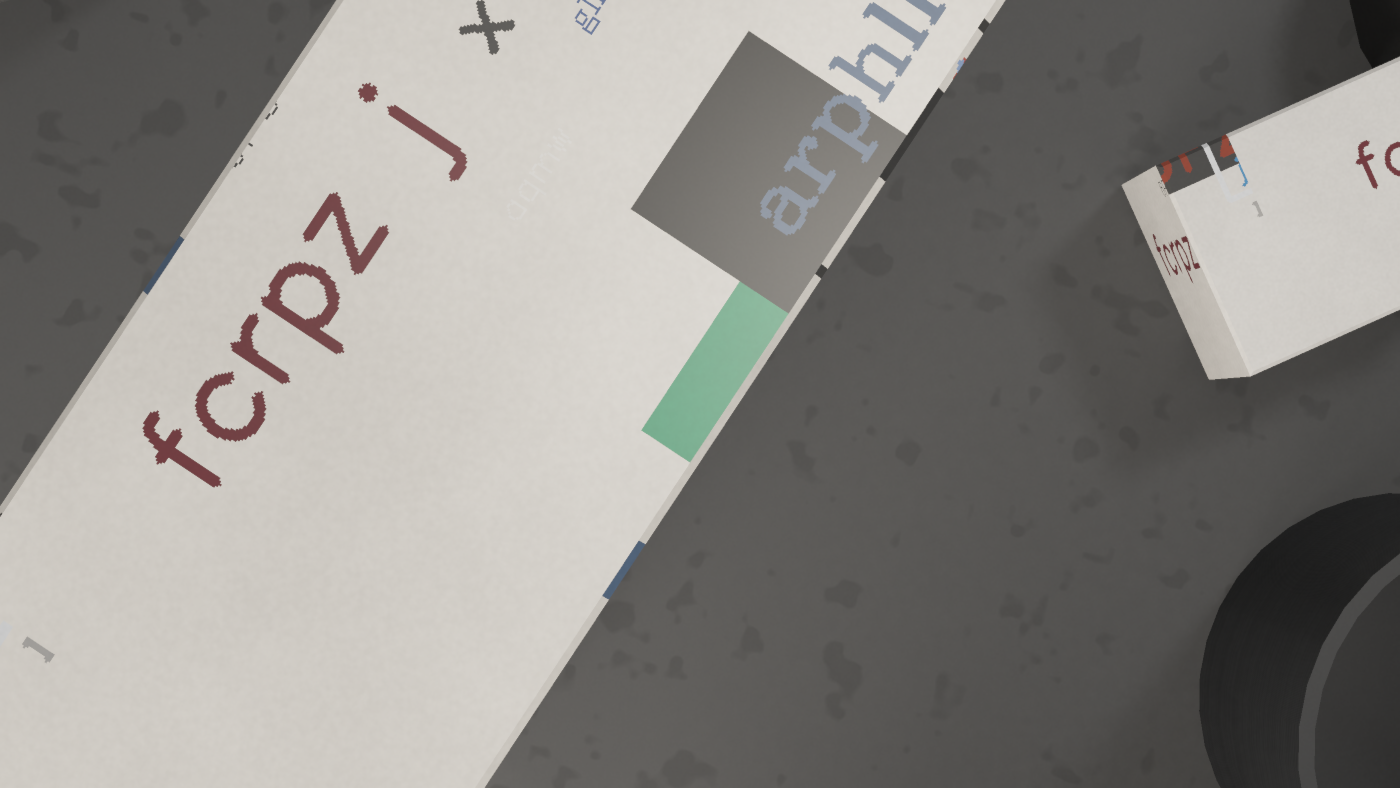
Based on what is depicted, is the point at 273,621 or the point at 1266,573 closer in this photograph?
the point at 273,621

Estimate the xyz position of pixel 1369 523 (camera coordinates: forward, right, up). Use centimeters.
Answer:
(48.2, 13.7, -2.6)

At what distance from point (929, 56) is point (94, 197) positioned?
330mm

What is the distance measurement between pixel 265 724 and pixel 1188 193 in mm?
297

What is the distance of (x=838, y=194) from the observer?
23.9 cm

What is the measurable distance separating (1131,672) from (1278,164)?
0.390 feet

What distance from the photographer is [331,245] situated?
23.9 centimetres

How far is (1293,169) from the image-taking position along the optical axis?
486 millimetres

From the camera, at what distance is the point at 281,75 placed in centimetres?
52.9

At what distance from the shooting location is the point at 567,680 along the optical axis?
52.7cm

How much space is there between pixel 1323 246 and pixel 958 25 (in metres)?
0.267

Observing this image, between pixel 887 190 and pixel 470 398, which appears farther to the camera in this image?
pixel 887 190

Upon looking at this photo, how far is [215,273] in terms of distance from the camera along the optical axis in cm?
23.9

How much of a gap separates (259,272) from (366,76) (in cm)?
2.3

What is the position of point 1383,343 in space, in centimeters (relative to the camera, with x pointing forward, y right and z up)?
(52.8, 15.3, 1.1)

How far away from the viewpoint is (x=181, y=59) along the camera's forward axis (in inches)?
20.81

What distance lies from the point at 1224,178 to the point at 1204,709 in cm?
11.9

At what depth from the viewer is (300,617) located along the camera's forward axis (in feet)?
0.783

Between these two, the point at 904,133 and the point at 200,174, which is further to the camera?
the point at 200,174

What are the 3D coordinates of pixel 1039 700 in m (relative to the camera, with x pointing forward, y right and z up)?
(0.527, 0.076, -0.068)

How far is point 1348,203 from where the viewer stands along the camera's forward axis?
0.486 meters
